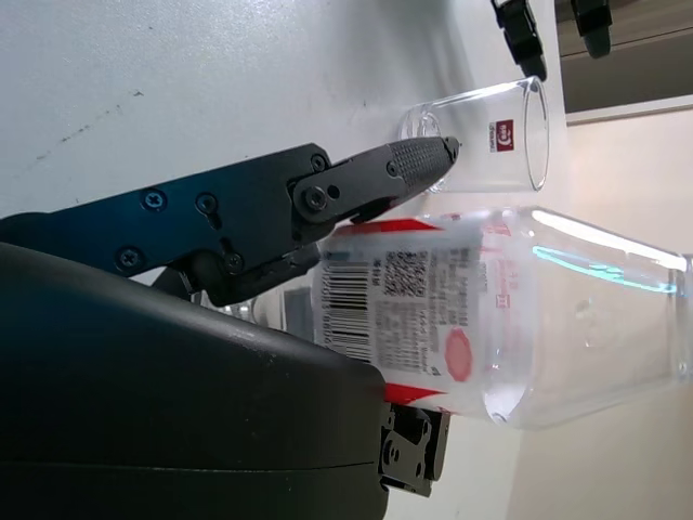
Camera-wise, the spot at (257, 444) or the spot at (521, 130), which is closer?
(a) the spot at (257, 444)
(b) the spot at (521, 130)
a
What's the distance to the spot at (426, 124) from the camera position?
(a) 501mm
(b) 264mm
b
Relative to the camera, is the spot at (230, 412) nearer than the spot at (317, 104)?
(a) No
(b) Yes
b
Give the depth of the spot at (186, 87) relative to the camera.
(a) 151mm
(b) 260mm
a
Tell me the distance between the camera and the spot at (222, 131).
(a) 163mm
(b) 85mm
a
How far do you reckon the spot at (230, 412) is from the spot at (426, 124)?
(a) 141mm
(b) 238mm
(c) 400mm
b
